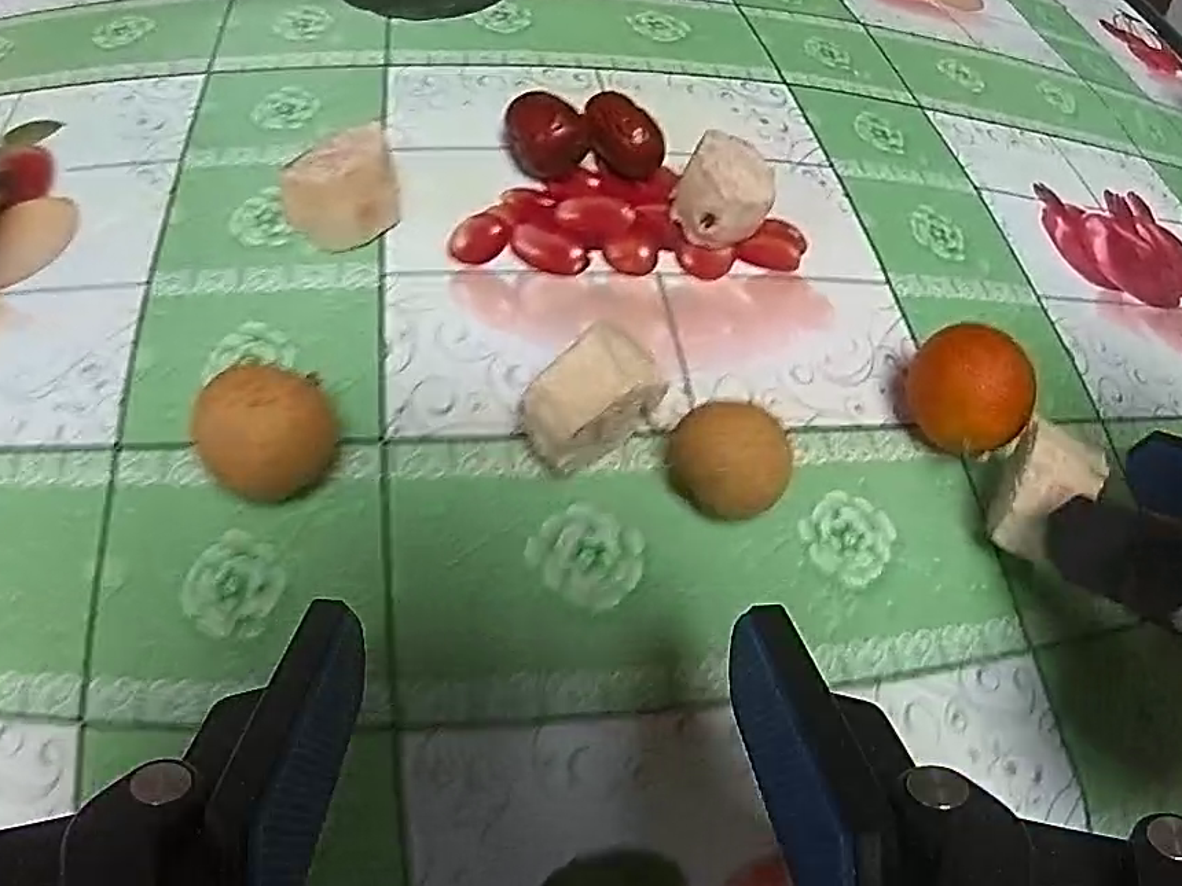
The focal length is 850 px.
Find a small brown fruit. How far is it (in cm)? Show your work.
Position in the image: (260, 427)
Edge pixels: (242, 496), (284, 370)
Size in pixels = sqrt((284 - 242)^2 + (496 - 370)^2) = 133 px
True size ≈ 2.5 cm
Depth = focal length * true size / size in pixels = 850 * 2.5 / 133 = 16.0 cm
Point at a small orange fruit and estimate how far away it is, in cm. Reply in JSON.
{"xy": [969, 385], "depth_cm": 16.9}
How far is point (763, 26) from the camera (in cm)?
29.5
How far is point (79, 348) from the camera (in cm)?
17.5
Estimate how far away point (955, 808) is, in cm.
7.2
